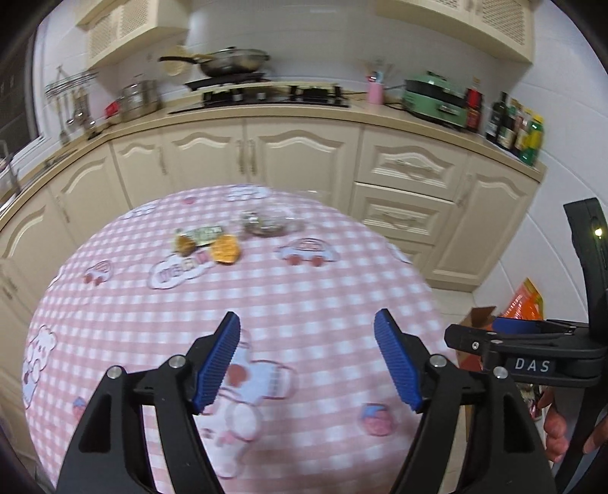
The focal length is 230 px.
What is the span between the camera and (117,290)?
215mm

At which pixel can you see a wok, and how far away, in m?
[232,65], 0.732 m

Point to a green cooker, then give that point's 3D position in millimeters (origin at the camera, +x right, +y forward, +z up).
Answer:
[435, 100], at (473, 619, 562)

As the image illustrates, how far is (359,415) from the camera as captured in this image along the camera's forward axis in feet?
0.474

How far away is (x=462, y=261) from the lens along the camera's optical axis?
945mm

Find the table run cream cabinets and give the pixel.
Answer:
(304,152)

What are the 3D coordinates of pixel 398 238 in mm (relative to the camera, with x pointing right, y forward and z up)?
(390, 932, 67)

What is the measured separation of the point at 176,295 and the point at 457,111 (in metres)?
0.986

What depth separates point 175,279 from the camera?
0.769 feet

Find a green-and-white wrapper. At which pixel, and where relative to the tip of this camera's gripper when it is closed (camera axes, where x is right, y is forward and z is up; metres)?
[203, 233], offset (-0.132, 0.152, 0.062)

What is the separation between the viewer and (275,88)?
87.5 cm

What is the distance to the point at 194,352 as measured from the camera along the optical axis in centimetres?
8.1

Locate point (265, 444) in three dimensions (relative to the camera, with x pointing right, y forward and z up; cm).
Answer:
(-2.9, 12.6, -13.8)

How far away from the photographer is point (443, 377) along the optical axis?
63 mm

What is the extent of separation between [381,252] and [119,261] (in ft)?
1.150

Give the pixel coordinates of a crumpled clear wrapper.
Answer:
(265,223)

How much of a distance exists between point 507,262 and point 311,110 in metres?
1.076

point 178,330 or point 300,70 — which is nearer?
point 178,330

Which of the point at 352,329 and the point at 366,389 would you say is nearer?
the point at 366,389

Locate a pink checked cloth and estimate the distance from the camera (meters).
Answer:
(265, 303), 0.220 meters

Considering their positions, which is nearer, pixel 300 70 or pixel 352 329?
pixel 352 329

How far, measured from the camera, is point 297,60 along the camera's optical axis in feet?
2.981

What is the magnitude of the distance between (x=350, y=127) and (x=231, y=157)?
448 mm
